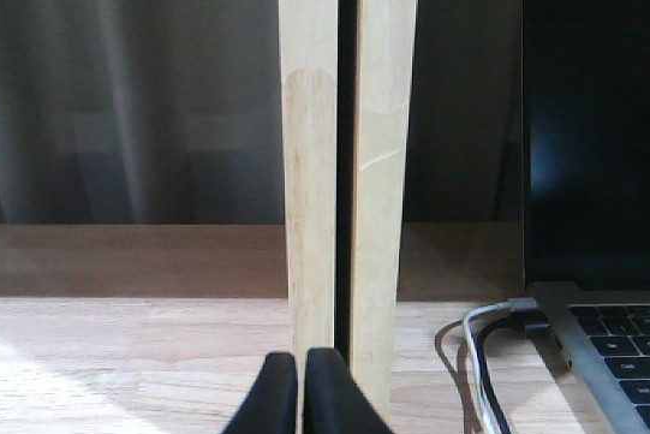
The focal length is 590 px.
Straight-line range from the fingertips to the pale wooden post located at 388,0: 12.3 cm.
Straight-line range from the fingertips to the grey laptop: 38.8 cm.
